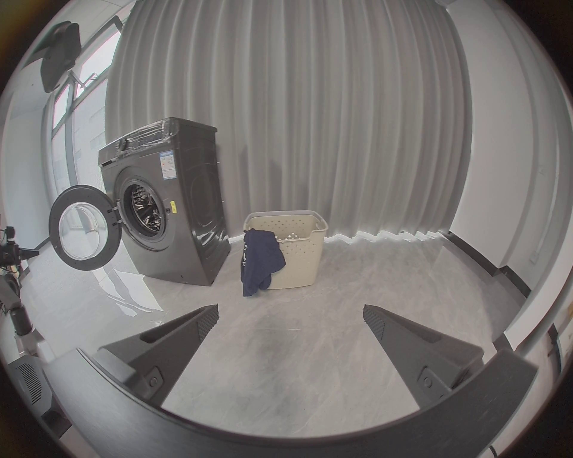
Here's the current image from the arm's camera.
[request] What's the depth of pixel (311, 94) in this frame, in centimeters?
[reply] It's 77.3 centimeters away.
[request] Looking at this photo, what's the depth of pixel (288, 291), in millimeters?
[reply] The camera is 790 millimeters from pixel (288, 291).
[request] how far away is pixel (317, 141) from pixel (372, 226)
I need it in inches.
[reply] approx 33.1 inches
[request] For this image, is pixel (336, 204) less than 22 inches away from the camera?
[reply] Nope
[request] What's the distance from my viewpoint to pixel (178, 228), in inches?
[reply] Maybe 24.2 inches.
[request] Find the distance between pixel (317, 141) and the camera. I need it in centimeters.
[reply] Close to 92.7 centimeters.
